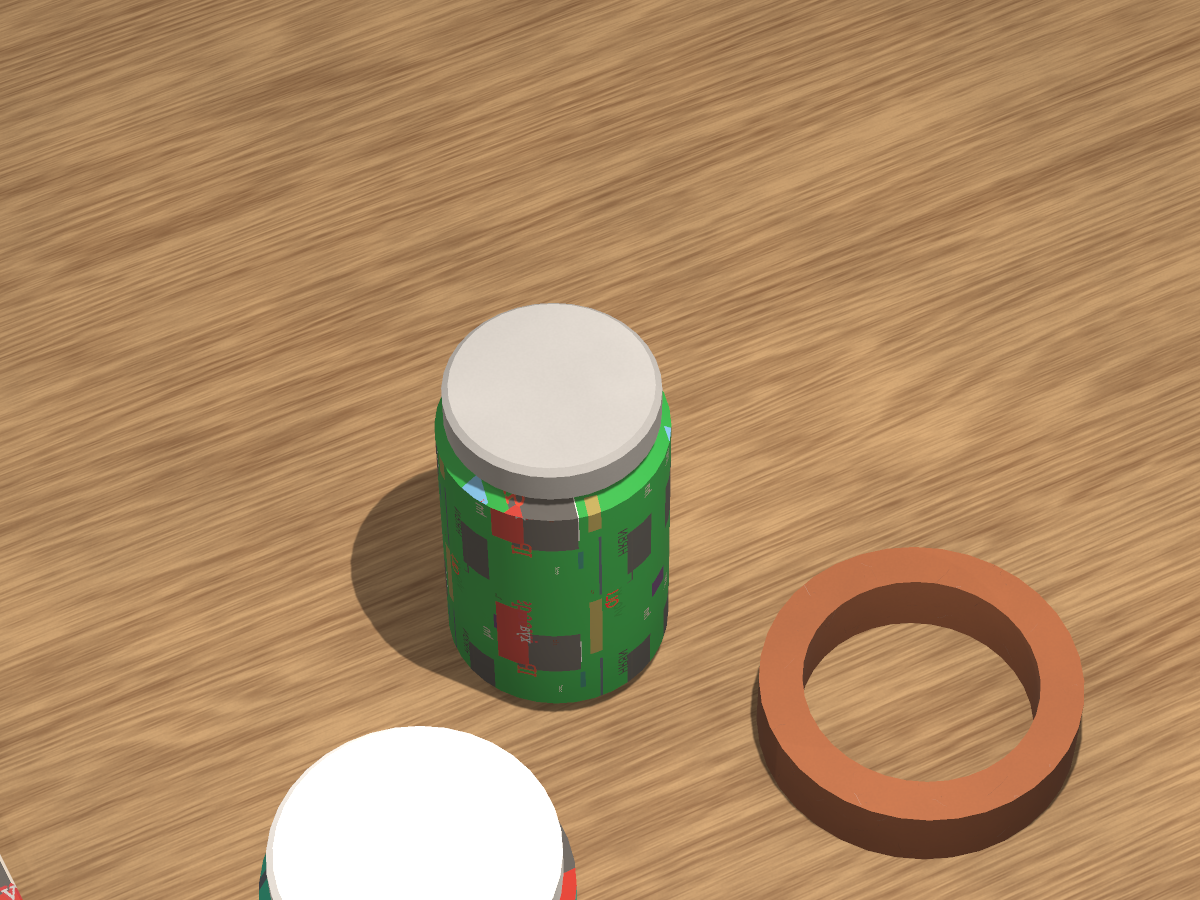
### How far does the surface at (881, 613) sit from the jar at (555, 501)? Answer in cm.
15.1 centimeters

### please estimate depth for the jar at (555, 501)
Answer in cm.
102.6 centimeters

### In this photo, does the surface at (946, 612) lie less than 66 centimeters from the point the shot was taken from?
no

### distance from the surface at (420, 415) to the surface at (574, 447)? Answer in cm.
17.7 centimeters

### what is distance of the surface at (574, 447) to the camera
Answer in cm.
101.8 centimeters

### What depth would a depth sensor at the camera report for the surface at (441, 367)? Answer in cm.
119.9 centimeters

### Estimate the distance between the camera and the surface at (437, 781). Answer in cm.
94.4 centimeters

